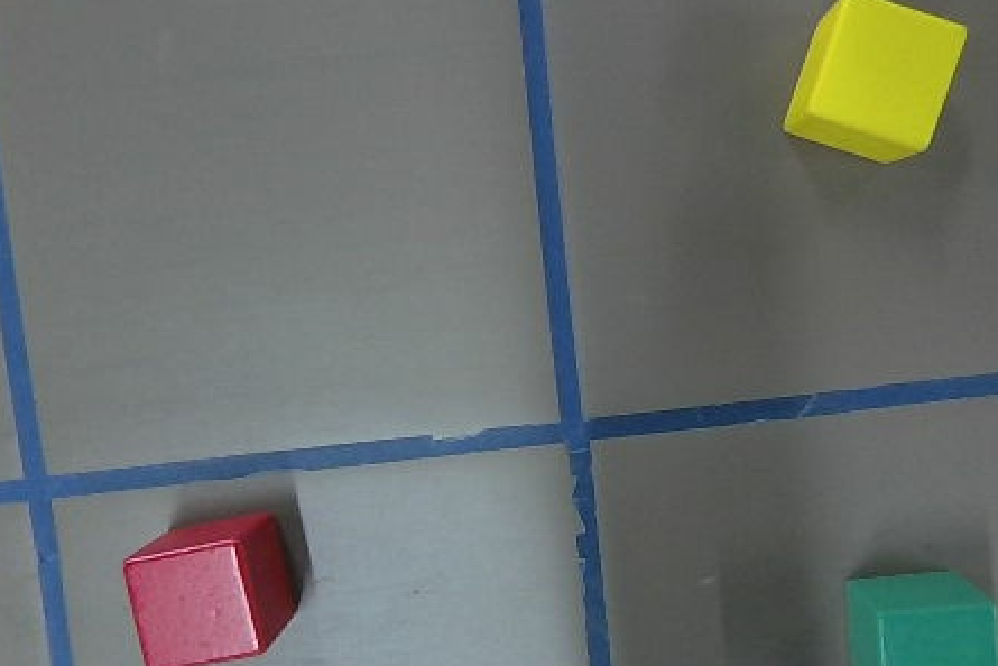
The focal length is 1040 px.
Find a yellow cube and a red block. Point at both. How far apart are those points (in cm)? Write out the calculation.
Yellow cube: pixel (871, 93), depth ~ 39.7 cm
Red block: pixel (211, 586), depth ~ 40.9 cm
Gap across the image ~ 31.9 cm
Depth gap = 40.9 - 39.7 = 1.2 cm
Straight-line distance = sqrt(gap across the image**2 + depth gap**2) = sqrt(31.9**2 + 1.2**2) = 31.9 cm
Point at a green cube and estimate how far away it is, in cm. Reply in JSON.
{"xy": [925, 649], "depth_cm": 41.4}
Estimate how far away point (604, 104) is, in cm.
44.3
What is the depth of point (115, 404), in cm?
45.3
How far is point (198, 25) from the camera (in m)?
0.44
